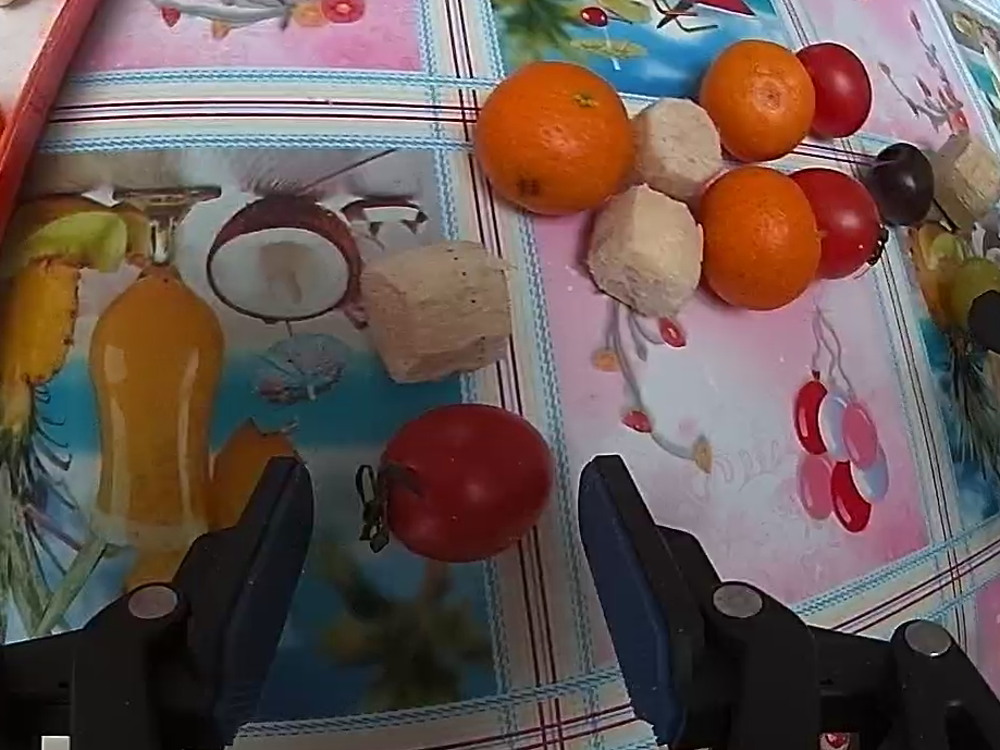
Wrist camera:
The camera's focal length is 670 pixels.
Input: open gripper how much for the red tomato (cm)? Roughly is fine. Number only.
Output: 3
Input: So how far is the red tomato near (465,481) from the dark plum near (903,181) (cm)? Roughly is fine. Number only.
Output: 18
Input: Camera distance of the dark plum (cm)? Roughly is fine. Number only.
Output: 18
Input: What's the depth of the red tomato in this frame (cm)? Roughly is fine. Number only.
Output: 11
